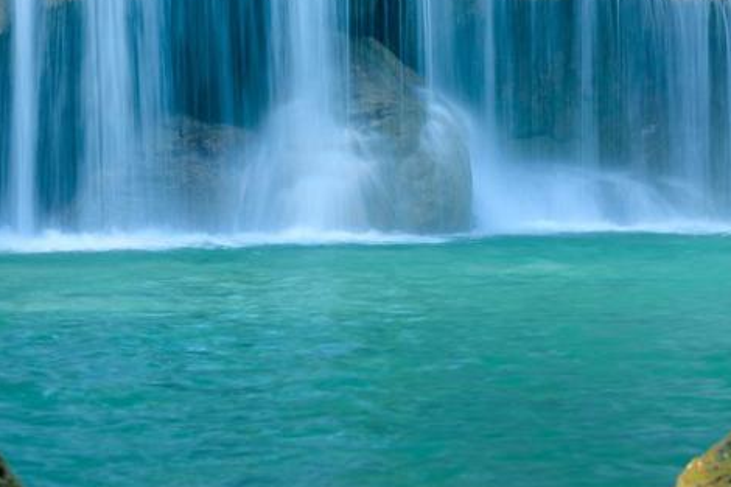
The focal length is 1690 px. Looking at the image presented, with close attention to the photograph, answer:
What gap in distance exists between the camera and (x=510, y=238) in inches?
775

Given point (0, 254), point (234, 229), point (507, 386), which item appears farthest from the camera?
point (234, 229)

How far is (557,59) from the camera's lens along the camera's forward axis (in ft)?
80.1

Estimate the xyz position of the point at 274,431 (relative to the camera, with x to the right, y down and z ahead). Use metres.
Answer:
(-0.38, 0.78, 7.05)

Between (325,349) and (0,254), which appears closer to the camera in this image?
(325,349)

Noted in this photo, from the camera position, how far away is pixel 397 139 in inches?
830

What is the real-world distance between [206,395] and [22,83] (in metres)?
14.2

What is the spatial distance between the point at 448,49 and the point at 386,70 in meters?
2.30

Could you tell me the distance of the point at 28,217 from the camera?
69.8 ft

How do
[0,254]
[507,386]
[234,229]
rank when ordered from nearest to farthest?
1. [507,386]
2. [0,254]
3. [234,229]

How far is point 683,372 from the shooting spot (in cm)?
858

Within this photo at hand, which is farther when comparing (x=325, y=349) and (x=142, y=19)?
(x=142, y=19)

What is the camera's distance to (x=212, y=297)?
1253 cm

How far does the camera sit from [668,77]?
78.9 ft

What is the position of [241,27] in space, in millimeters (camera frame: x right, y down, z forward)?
(-1599, -2796, 21735)

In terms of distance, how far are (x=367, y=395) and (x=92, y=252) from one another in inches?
401

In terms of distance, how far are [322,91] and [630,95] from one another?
5008 millimetres

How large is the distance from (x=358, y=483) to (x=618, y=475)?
944 mm

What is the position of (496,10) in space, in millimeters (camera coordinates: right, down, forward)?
(1880, -3334, 24084)

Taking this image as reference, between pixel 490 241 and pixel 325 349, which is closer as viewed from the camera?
pixel 325 349

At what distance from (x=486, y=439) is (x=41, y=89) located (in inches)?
615

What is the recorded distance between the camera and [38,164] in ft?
70.5

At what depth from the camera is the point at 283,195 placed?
68.7 feet
